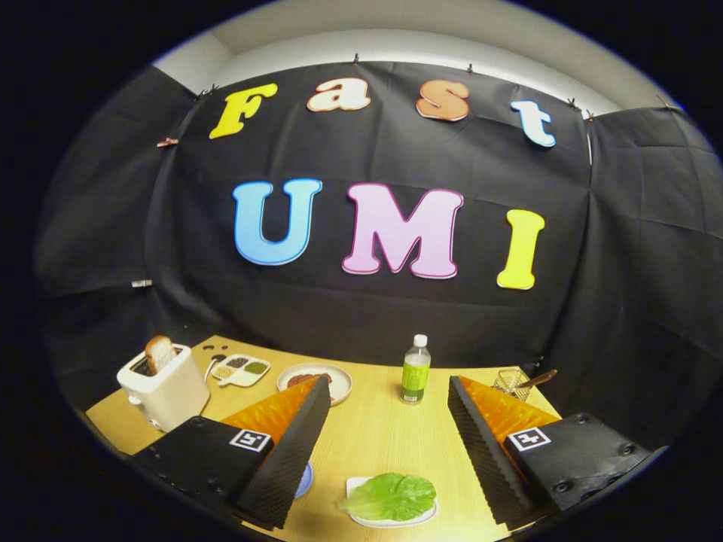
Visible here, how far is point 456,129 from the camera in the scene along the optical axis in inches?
27.47

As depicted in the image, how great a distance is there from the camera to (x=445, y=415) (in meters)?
0.457

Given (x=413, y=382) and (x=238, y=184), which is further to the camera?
(x=238, y=184)

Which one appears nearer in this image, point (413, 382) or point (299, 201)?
point (413, 382)

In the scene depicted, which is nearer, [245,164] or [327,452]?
[327,452]

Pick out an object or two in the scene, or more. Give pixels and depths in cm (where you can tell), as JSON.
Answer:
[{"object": "white toaster", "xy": [164, 389]}, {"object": "green-labelled clear bottle", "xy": [416, 371]}, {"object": "small white tray", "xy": [358, 519]}, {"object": "crinkled green leaf", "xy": [389, 496]}, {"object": "pale wooden bench", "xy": [373, 436], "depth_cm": 40.1}]

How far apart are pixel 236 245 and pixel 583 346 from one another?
140.5 cm

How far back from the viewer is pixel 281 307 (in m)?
0.819

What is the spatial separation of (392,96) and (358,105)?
13.5 cm

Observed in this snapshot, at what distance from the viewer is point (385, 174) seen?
2.390 ft

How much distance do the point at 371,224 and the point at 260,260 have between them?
1.322 feet

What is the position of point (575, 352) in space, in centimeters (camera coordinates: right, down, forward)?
(84.7, 37.5, 66.1)

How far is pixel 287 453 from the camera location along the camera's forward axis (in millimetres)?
63

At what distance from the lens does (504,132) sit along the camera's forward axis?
68.3 cm

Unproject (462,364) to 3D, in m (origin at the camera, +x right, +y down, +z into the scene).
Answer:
(0.353, 0.387, 0.773)

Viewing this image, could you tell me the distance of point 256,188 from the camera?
0.777m

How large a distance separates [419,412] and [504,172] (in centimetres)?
89.6

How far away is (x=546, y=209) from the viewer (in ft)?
2.294
